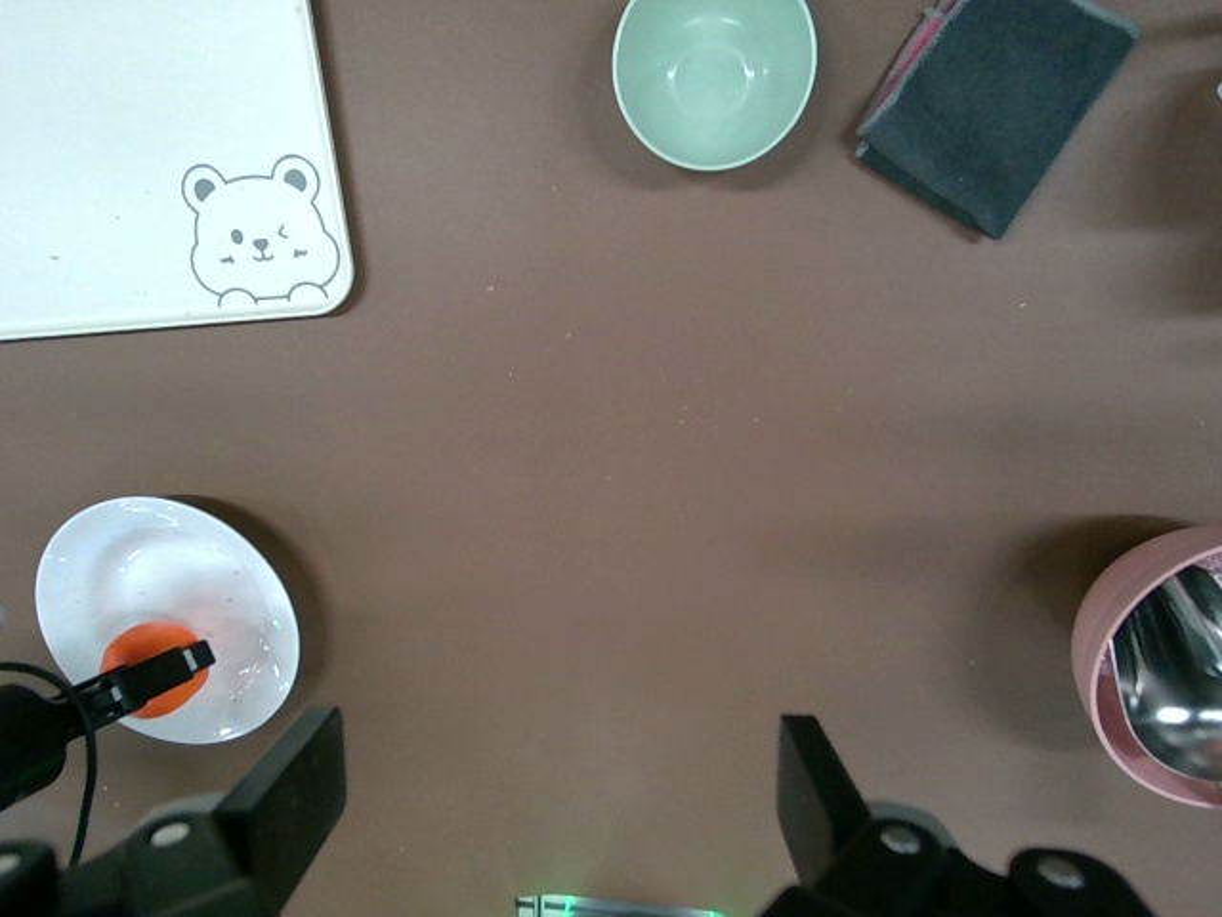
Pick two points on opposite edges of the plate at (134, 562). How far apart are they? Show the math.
Actual span ≈ 22.4 cm
Edges: (61, 529), (277, 708)
Span in pixels = √((277 - 61)² + (708 - 529)²) = 281 px
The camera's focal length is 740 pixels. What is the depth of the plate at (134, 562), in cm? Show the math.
Depth = focal length × actual span / span in pixels = 740 × 22.4 / 281 = 59.0 cm
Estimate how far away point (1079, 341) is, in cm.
51.1
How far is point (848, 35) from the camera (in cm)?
47.3
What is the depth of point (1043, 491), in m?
0.541
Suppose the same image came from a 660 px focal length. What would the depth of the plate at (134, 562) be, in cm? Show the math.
Depth = focal length × actual span / span in pixels = 660 × 22.4 / 281 = 52.6 cm
